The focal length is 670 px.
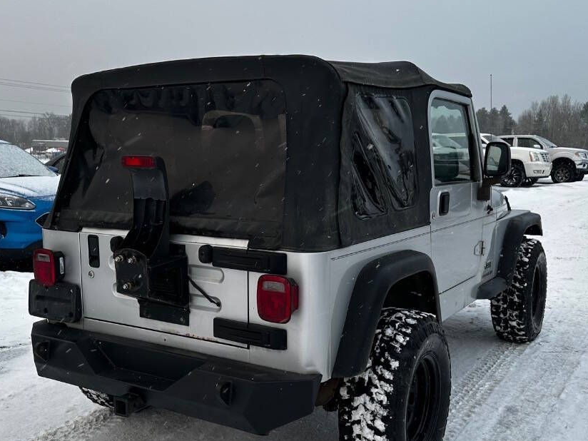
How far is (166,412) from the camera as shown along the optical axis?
4148 mm

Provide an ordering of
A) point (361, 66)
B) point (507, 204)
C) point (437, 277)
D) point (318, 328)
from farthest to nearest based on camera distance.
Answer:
point (507, 204) > point (437, 277) > point (361, 66) > point (318, 328)

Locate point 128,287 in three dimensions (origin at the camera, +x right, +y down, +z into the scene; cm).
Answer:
(-78, 31, 311)

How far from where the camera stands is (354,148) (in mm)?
3156

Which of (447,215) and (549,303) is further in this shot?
(549,303)

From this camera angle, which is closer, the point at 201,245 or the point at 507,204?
the point at 201,245

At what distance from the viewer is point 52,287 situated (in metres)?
3.57

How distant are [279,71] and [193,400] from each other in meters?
1.51

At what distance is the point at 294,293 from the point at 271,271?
0.14m

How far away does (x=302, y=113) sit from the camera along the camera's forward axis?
298 centimetres

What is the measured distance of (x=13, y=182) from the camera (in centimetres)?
870

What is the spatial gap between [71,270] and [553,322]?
15.5 feet

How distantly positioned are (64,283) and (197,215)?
97 cm

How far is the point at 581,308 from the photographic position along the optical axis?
22.7 ft

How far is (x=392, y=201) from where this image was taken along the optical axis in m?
3.52

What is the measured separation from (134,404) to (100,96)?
166cm

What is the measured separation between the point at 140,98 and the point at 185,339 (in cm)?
130

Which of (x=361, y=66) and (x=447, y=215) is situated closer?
(x=361, y=66)

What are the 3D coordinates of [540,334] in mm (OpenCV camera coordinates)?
(2213, 1025, 6055)

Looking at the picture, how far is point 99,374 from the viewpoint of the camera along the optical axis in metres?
3.19

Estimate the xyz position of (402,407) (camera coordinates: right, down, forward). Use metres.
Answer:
(0.50, 0.87, 3.09)

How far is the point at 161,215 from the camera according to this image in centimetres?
310

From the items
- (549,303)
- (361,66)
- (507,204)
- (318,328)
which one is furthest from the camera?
(549,303)
